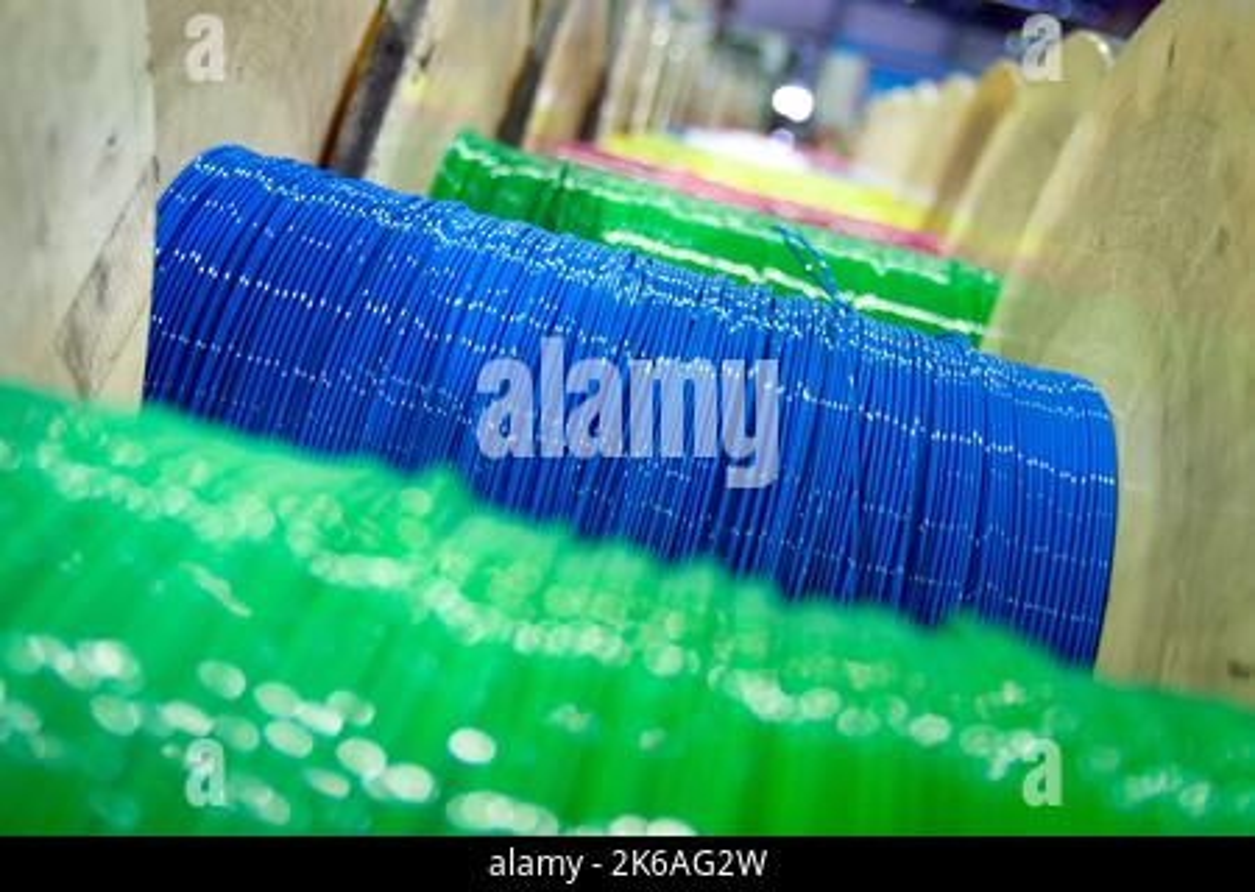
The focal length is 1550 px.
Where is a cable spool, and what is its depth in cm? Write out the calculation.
Pixel: (782, 374)
Edges: (163, 257), (1108, 533)
Size in the image = √((1108 - 163)² + (533 - 257)²) = 984 px
Real size ≈ 50.6 cm
Distance = focal length × real size / size in the image = 1550 × 50.6 / 984 = 79.7 cm
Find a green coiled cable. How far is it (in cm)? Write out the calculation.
Pixel: (718, 235)
Edges: (444, 168), (991, 308)
Size in the image = √((991 - 444)² + (308 - 168)²) = 565 px
Real size ≈ 42.7 cm
Distance = focal length × real size / size in the image = 1550 × 42.7 / 565 = 117.1 cm
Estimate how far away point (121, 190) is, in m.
0.68
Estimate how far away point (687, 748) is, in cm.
64.2
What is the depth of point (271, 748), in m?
0.62
